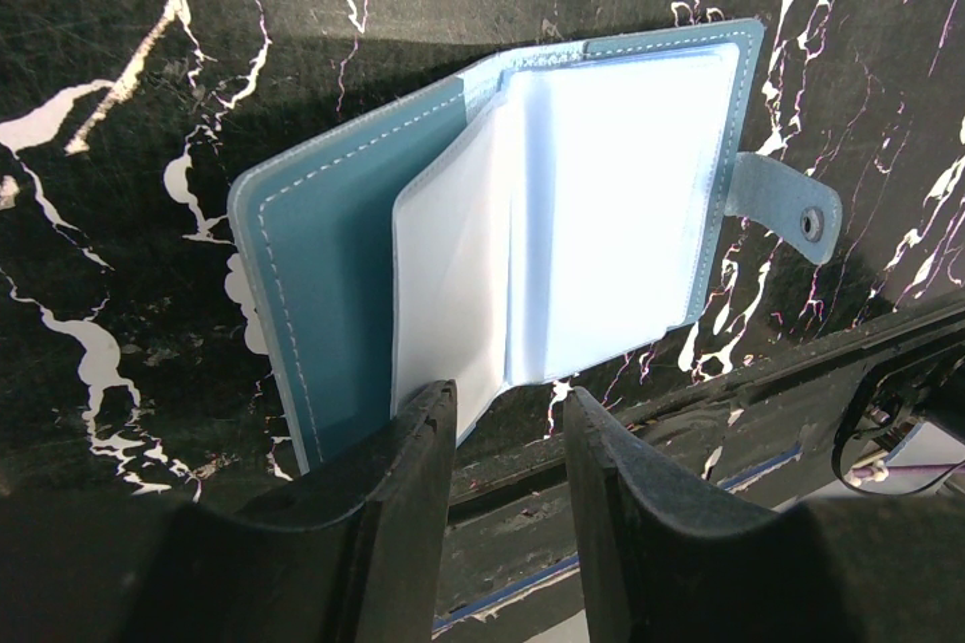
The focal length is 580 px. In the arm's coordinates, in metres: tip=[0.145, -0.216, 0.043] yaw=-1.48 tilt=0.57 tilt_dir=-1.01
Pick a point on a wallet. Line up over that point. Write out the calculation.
Wallet: at (477, 235)
Spot straight below the gripper: (475, 357)
Error right in the image ≈ 0.003 m
Error up in the image ≈ 0.036 m
Image right, in the arm's axes = (cos(yaw), sin(yaw)) = (cos(-1.48), sin(-1.48)) = (0.091, -0.996)
Image up, in the arm's axes = (-sin(yaw), cos(yaw)) = (0.996, 0.091)
Move = error right * image right + error up * image up = 0.003 * (0.091, -0.996) + 0.036 * (0.996, 0.091) = (0.036, 0.000) m
New position = tip + move = (0.145, -0.216) + (0.036, 0.000) = (0.181, -0.216) m
Length of the move = sqrt(0.036^2 + 0.000^2) = 0.036 m
Lined up already (within 0.02 m)? 0.036 >= 0.02, so no
